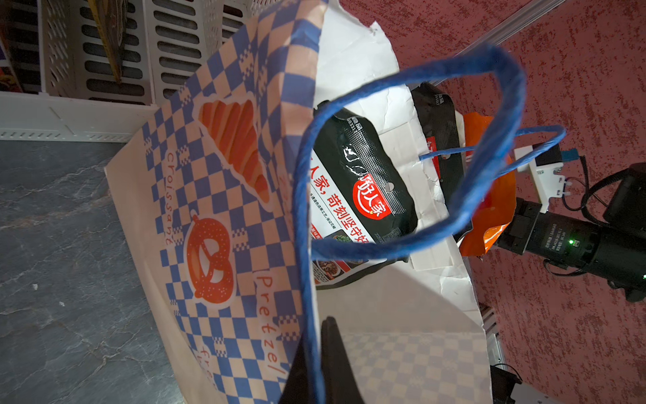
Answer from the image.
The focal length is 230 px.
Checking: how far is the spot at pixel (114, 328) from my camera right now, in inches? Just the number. 10.3
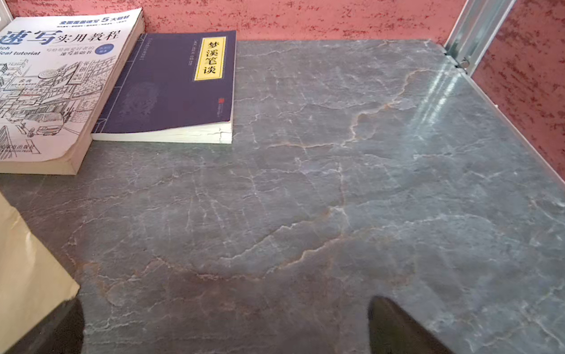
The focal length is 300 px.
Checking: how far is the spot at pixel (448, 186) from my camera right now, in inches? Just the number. 10.6
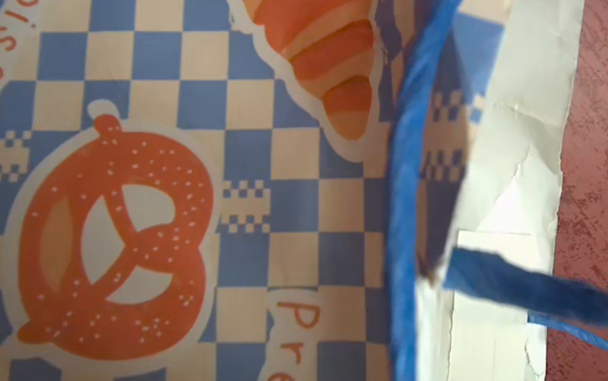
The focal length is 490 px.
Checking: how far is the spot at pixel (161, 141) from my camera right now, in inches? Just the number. 5.3
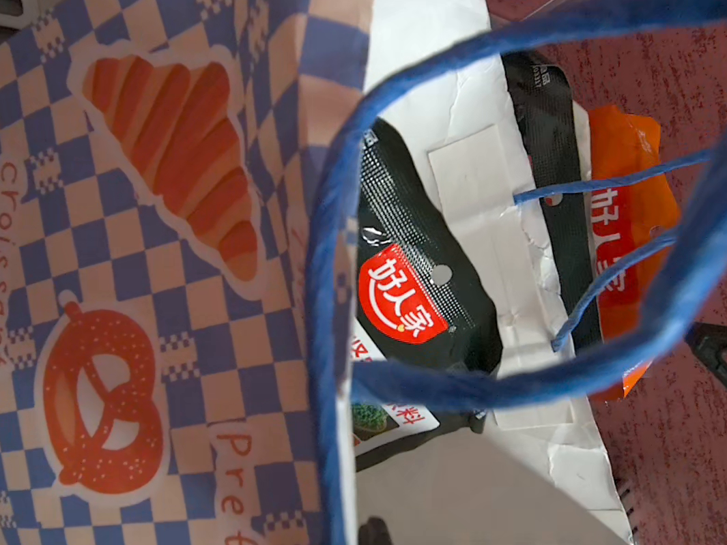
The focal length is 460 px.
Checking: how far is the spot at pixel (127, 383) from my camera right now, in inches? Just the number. 5.1
